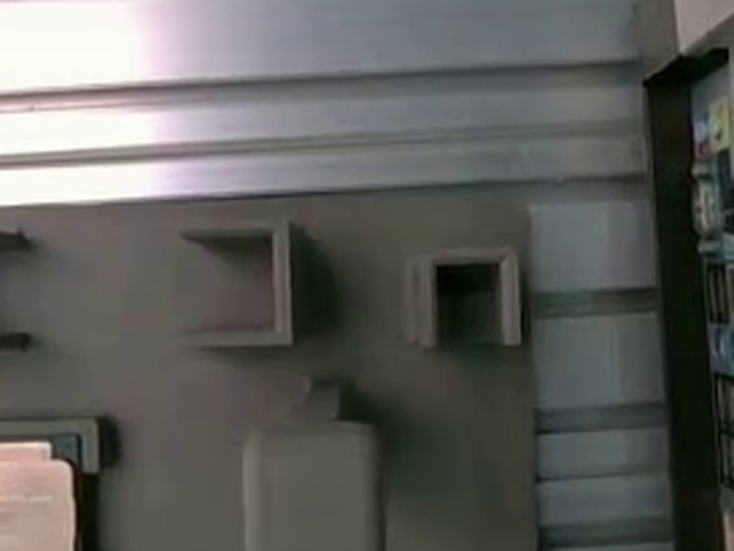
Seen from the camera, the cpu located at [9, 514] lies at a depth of 34.6 cm.
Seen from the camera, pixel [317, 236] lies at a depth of 36.5 cm.
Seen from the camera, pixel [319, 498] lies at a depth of 22.3 cm.
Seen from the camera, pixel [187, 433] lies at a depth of 36.2 cm.
